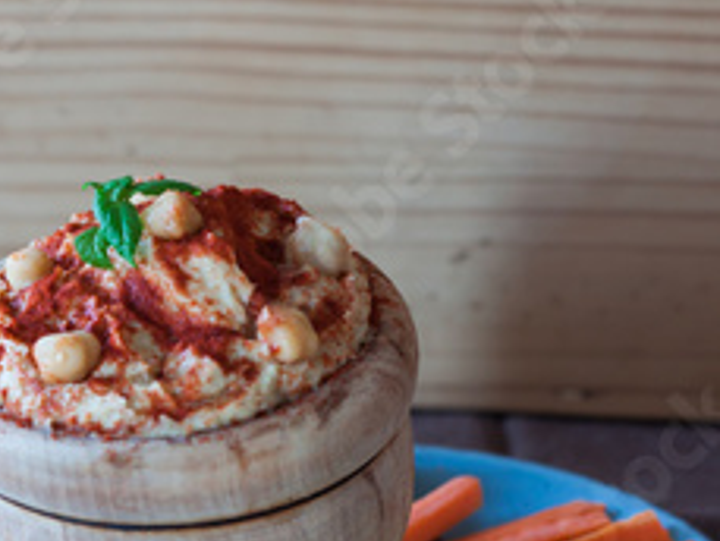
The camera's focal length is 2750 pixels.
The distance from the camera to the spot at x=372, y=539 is 57 centimeters.
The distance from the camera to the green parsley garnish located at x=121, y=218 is 57 centimeters.
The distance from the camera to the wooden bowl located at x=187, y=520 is 55 centimeters.
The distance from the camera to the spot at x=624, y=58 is 72 centimeters.
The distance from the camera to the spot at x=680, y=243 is 74 centimeters.
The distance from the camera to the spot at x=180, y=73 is 74 centimeters.
